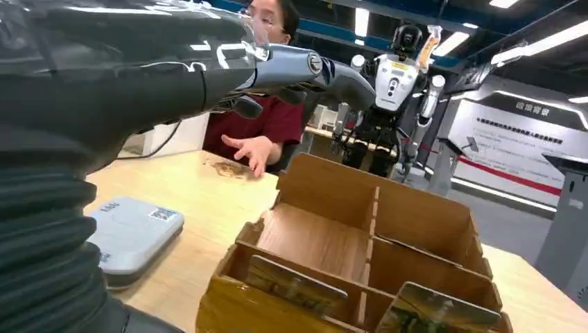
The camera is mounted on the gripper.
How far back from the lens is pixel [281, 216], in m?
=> 0.314 meters
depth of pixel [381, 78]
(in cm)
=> 194.3 centimeters
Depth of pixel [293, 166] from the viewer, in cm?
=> 32.4 centimeters
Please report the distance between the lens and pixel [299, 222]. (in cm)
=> 31.3 centimeters
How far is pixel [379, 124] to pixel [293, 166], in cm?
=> 189.8 centimeters
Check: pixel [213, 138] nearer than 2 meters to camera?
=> yes
